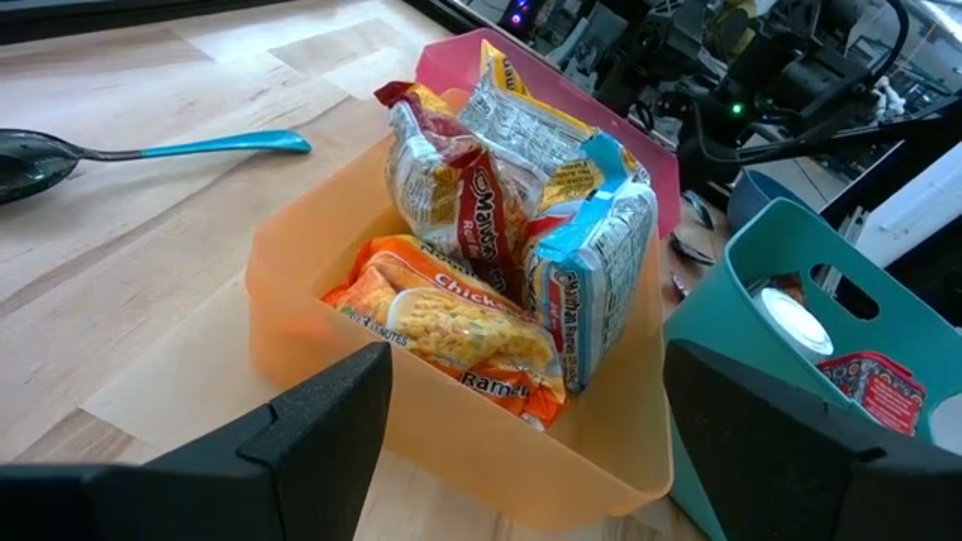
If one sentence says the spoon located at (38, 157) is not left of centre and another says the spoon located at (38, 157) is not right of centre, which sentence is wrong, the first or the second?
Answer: the first
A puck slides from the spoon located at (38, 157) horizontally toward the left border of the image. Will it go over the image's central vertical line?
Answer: no
